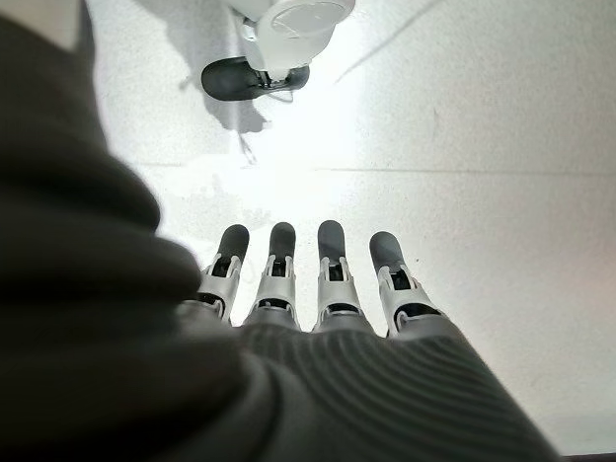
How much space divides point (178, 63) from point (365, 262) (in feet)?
1.646

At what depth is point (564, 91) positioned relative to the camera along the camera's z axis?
561 mm

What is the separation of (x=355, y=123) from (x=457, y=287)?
0.409 meters

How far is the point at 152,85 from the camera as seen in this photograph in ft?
1.581

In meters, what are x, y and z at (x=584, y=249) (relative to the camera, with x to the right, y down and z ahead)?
(0.578, 0.039, 0.660)

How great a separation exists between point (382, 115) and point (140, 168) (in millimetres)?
449

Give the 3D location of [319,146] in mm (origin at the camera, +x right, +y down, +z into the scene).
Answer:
(20, -155, 545)

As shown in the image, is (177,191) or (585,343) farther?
(585,343)

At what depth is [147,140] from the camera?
506mm

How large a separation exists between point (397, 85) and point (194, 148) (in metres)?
0.374

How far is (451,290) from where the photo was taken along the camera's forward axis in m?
0.660

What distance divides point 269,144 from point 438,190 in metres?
0.336

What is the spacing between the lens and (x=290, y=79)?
0.483 m

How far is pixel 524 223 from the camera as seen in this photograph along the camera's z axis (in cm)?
62.9

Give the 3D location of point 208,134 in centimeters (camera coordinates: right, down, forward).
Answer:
(-17.8, -17.3, 51.6)

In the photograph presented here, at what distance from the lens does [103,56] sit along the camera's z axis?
46.0cm

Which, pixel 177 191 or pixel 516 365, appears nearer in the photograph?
pixel 177 191

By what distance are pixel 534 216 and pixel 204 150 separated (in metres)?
0.656

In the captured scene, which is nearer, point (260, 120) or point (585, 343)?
point (260, 120)

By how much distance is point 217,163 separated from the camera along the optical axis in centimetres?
53.2

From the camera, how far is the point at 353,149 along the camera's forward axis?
1.817 ft
